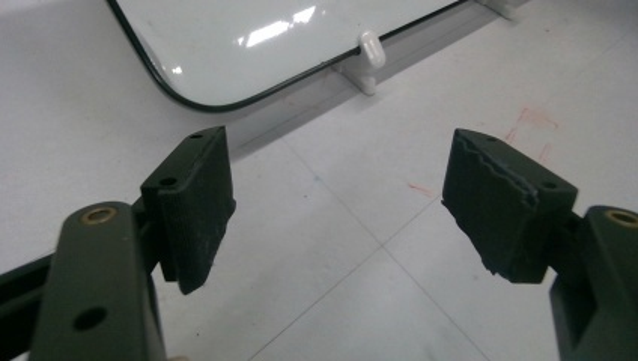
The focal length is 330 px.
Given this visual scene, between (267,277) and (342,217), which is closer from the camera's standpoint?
(267,277)

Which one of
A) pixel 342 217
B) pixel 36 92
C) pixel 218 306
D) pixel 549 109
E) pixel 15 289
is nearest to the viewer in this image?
pixel 15 289

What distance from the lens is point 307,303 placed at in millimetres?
147

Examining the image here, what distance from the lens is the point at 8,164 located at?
0.168 meters

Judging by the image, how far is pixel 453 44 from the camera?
260mm

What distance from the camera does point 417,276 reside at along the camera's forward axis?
0.159 metres

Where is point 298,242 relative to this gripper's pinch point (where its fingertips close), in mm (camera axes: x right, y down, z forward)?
(-15, 35, 54)

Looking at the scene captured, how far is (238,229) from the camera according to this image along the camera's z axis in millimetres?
162

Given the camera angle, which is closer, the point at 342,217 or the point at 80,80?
the point at 342,217

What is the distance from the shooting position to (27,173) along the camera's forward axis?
167 mm

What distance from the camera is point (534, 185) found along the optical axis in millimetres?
76

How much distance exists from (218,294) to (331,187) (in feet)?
0.256

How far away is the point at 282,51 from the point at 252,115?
0.150ft

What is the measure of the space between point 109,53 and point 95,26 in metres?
0.033

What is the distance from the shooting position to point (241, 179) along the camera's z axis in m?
0.177

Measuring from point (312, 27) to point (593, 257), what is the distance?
16.4cm

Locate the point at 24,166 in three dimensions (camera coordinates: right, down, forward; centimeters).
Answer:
(-15.3, -0.8, 16.9)

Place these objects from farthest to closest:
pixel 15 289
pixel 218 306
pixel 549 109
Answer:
pixel 549 109, pixel 218 306, pixel 15 289

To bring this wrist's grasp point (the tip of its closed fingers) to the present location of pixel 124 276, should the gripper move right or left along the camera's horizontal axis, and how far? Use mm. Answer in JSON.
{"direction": "left", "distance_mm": 39}

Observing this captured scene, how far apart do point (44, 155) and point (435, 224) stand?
21.2cm

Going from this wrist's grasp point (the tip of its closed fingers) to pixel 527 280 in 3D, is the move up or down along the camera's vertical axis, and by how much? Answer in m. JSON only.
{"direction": "down", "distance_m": 0.031}

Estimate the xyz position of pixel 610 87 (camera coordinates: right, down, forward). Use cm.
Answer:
(22.6, -7.2, 25.2)

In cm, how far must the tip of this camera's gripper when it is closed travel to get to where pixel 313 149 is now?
8.6

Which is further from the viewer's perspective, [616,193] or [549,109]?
[549,109]

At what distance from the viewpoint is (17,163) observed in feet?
0.555

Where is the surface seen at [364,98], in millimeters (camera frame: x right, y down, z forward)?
(31, -55, 218)

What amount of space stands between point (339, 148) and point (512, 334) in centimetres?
12.7
